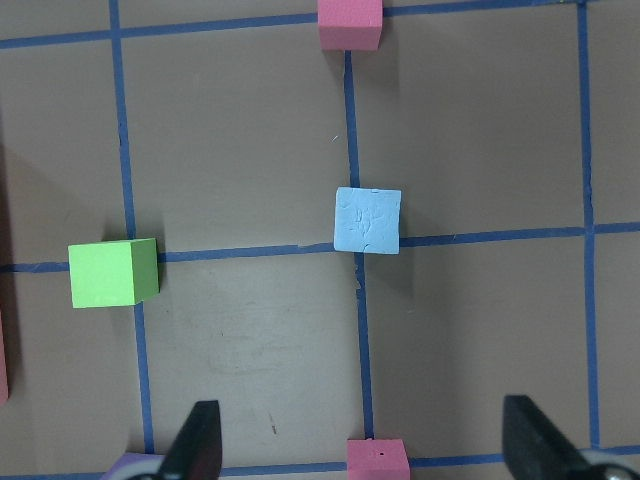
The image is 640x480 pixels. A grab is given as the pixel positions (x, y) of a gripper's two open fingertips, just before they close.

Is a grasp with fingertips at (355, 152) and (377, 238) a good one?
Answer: No

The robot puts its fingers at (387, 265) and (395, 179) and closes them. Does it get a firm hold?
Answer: Yes

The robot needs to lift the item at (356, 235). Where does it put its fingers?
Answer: [[324, 218], [405, 222]]

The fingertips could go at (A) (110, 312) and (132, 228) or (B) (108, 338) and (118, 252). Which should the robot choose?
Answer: A

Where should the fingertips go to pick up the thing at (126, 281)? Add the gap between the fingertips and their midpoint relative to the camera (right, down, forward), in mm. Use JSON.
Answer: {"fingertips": [[110, 231], [126, 311]], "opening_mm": 83, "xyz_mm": [-208, 33, 467]}

